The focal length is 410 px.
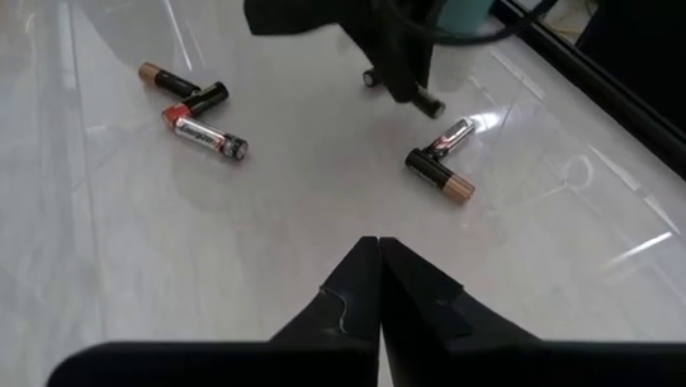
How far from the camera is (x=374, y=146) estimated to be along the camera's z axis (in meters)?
0.30

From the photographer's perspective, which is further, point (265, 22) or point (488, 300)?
point (488, 300)

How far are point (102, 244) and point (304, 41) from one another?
24.0cm

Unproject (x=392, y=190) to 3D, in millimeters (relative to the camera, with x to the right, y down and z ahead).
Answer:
(32, -2, 273)

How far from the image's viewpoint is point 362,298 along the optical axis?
0.234 ft

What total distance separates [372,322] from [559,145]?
30.8 cm

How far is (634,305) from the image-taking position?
0.24 meters

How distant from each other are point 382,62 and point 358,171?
0.238 feet

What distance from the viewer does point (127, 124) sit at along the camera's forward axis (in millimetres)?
281

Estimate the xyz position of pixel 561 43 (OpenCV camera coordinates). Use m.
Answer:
(0.205, -0.141, 0.385)

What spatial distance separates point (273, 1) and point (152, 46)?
0.620ft

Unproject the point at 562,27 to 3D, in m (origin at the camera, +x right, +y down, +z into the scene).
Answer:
(1.150, -0.871, 2.142)

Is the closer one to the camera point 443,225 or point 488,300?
point 488,300

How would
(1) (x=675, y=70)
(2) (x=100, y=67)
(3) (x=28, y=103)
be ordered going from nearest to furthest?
1. (3) (x=28, y=103)
2. (2) (x=100, y=67)
3. (1) (x=675, y=70)

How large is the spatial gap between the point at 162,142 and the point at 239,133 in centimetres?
5.1

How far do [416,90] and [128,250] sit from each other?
20.5 centimetres

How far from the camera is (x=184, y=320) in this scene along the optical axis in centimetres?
20.6

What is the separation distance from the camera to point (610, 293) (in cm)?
24.3

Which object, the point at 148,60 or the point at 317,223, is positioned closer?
the point at 317,223

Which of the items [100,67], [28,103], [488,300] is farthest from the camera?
[100,67]

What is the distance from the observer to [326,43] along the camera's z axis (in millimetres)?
368

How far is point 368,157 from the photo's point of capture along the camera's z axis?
288mm

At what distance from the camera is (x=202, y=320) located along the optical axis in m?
0.21
